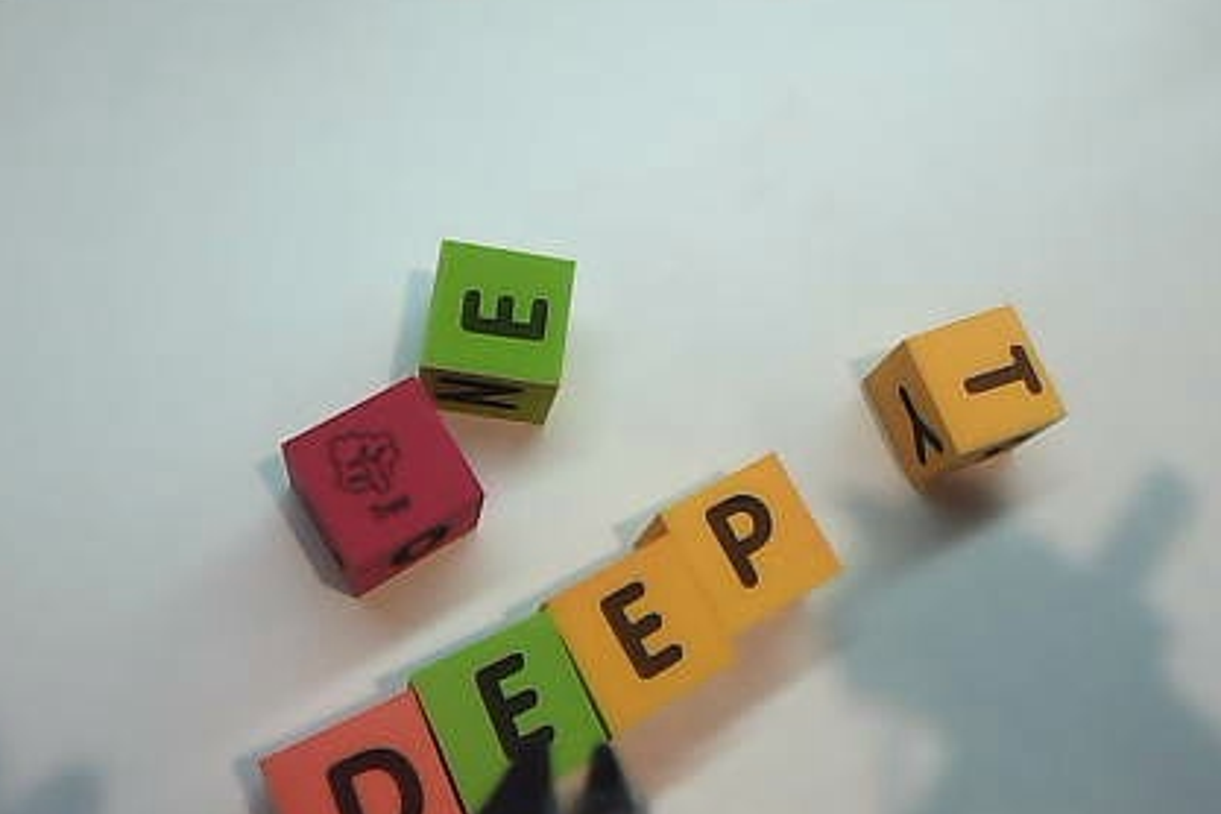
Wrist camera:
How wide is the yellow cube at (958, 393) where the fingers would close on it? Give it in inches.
2.7

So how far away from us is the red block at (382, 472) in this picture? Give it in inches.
17.9

